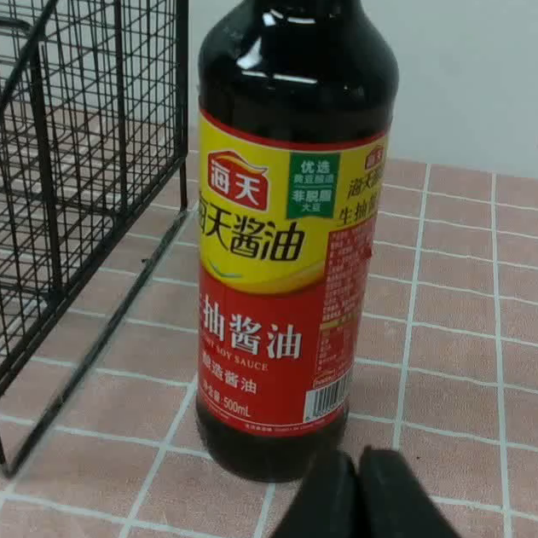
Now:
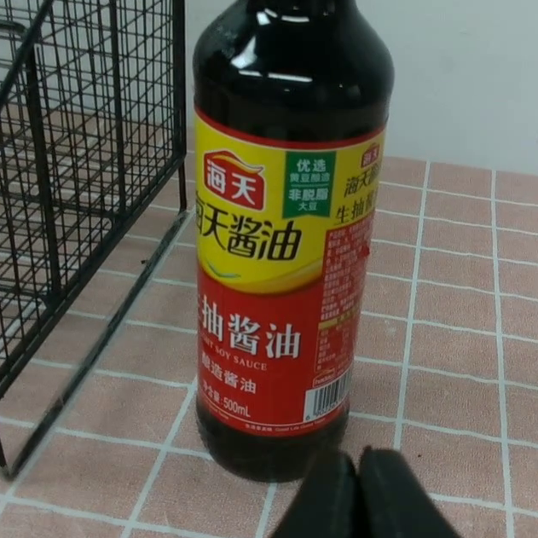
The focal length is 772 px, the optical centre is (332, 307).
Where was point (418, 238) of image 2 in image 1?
[418, 240]
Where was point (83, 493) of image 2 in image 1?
[82, 491]
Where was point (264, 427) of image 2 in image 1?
[264, 427]
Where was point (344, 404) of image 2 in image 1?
[344, 405]
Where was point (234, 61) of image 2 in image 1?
[240, 62]
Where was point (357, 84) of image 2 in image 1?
[362, 86]
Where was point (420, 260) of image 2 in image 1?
[420, 262]
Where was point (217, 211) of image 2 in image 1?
[221, 211]
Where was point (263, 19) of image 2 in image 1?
[269, 20]
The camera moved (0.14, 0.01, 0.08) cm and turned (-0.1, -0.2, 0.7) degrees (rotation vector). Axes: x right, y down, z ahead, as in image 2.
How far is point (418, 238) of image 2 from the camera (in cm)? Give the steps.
Match in image 1: (418, 240)
Lens distortion: small
Corrected for the turn = (418, 240) rotated by (0.1, 0.2, -0.7) degrees = (420, 238)
Disparity in x = 420 - 418 = 2 px, too small to triangulate
Depth by eye ≈ 51.2 cm
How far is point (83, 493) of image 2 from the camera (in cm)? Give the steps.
Match in image 1: (82, 491)
Lens distortion: small
Corrected for the turn = (82, 491) rotated by (0.1, 0.2, -0.7) degrees = (87, 492)
Disparity in x = 87 - 83 = 4 px, too small to triangulate
Depth by eye ≈ 31.5 cm
